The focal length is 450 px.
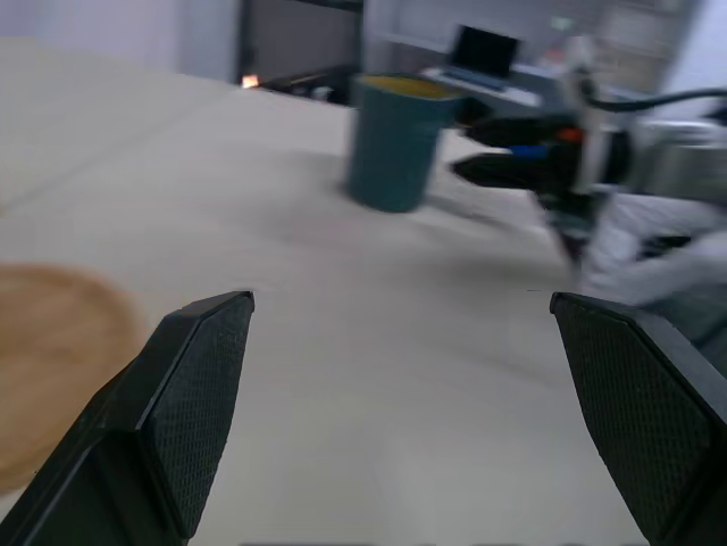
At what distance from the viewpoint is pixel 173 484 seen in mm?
63

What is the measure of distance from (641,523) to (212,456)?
6.9cm

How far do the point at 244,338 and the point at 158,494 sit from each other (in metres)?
0.040

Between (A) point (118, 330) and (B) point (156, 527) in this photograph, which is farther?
(A) point (118, 330)

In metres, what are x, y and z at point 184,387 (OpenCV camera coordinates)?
(-0.027, 0.017, 0.066)

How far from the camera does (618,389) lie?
0.076 m

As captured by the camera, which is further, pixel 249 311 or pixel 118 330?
pixel 118 330

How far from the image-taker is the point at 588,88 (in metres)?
0.315

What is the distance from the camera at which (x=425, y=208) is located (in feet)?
1.307

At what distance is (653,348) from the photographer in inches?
2.72

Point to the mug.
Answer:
(398, 141)

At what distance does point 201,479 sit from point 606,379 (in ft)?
0.234

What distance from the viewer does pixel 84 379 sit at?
0.621 feet

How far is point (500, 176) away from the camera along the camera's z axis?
0.393 metres

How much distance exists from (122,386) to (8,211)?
0.314 meters

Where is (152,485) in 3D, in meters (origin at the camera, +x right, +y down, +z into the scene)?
(-0.029, 0.029, 0.060)

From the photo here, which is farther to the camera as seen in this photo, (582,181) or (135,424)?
(582,181)

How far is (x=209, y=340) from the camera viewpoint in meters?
0.076
